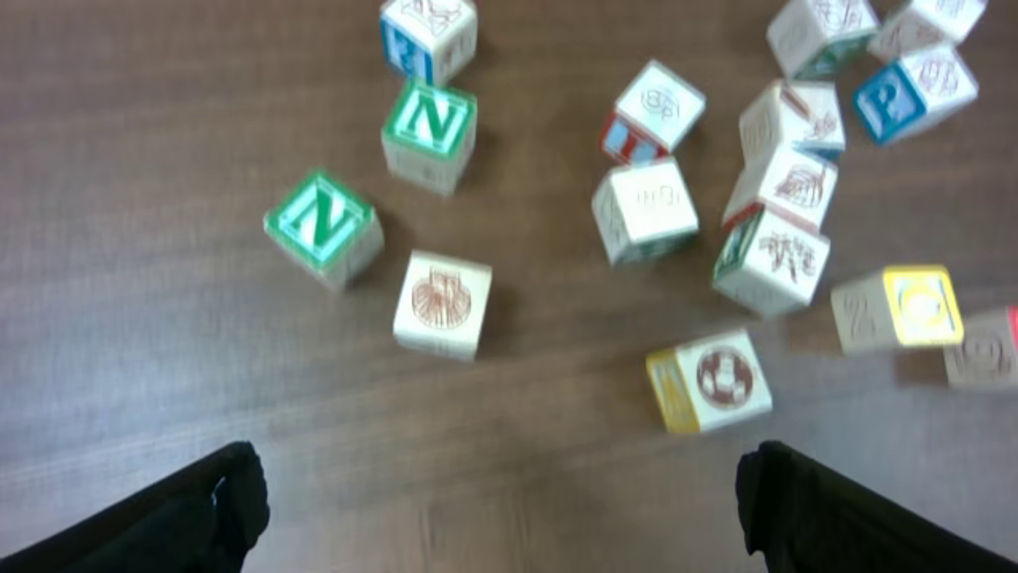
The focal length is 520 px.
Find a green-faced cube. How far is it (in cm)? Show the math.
Pixel: (323, 225)
Opposite edges: (292, 193), (366, 266)
Size in the image = sqrt((366 - 292)^2 + (266 - 193)^2) = 104 px
Physical size ≈ 3.9 cm
Depth = focal length * physical size / size in the image = 520 * 3.9 / 104 = 19.5 cm
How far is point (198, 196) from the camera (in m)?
0.215
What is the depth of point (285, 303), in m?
0.207
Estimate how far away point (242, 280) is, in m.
0.208
